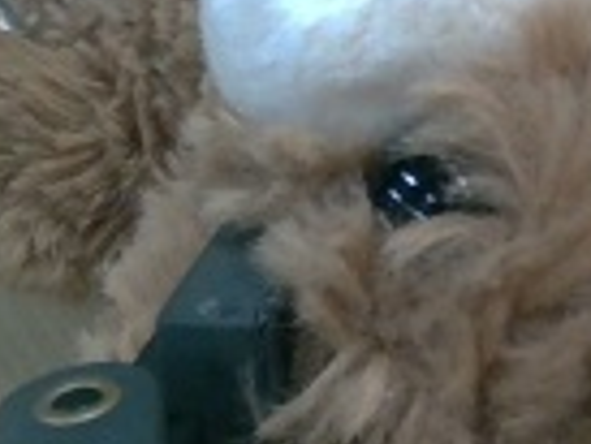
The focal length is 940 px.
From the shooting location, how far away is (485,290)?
0.220ft

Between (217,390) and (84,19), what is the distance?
7.6 cm

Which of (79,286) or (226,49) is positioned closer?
(226,49)

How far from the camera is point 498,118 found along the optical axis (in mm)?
71

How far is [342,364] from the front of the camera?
2.76 inches

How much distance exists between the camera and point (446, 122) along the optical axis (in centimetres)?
7.3

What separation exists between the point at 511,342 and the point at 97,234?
0.08m

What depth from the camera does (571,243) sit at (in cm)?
6.6

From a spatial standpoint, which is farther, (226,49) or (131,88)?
(131,88)

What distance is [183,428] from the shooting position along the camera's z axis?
0.08m

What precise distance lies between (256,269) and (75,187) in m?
0.06

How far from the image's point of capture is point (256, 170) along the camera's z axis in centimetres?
8.3

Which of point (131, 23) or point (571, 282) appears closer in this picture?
point (571, 282)

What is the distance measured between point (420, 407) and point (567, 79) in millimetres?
27

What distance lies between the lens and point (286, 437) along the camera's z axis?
7.2 centimetres

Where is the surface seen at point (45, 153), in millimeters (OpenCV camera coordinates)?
(-31, -9, 130)

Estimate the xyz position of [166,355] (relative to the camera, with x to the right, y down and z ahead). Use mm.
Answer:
(-9, 10, 76)

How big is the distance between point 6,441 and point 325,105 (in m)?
0.03

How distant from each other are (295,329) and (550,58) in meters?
0.03

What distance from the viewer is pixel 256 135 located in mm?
82

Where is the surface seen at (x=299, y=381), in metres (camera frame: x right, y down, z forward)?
(0.001, 0.012, 0.073)
